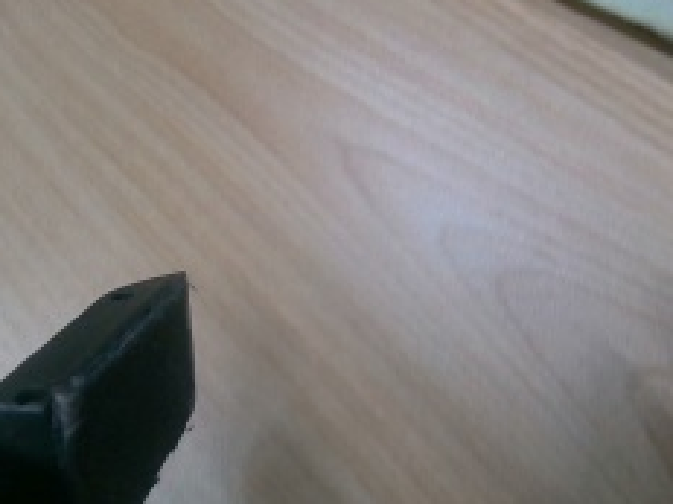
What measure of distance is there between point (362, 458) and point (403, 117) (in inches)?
3.01

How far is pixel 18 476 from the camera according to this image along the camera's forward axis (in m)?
0.063

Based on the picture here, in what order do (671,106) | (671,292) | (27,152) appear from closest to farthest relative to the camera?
(671,292) < (671,106) < (27,152)

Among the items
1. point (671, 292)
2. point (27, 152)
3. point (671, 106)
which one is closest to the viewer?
point (671, 292)

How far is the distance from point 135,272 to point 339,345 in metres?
0.047

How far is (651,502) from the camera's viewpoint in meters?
0.096

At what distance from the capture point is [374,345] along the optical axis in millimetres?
118

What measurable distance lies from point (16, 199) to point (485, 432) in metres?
0.117

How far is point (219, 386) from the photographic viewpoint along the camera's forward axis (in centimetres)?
11.8

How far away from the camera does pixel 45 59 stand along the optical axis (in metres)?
0.175

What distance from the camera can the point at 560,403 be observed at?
106 mm

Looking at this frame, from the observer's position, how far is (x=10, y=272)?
0.141 m

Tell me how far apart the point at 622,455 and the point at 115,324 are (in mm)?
81

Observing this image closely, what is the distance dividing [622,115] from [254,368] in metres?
0.095

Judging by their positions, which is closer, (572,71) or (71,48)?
(572,71)

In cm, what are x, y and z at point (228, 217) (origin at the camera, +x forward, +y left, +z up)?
(13.8, 2.3, 0.7)

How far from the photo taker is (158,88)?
0.162m

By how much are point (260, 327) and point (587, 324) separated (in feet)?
0.201

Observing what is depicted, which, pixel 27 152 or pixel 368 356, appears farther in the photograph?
pixel 27 152

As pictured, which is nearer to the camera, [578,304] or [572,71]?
[578,304]

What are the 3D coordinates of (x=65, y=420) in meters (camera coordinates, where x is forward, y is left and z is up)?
(0.063, 0.026, -0.016)

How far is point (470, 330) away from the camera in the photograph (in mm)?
116

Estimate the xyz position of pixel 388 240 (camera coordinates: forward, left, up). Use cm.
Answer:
(12.9, -1.1, 0.2)
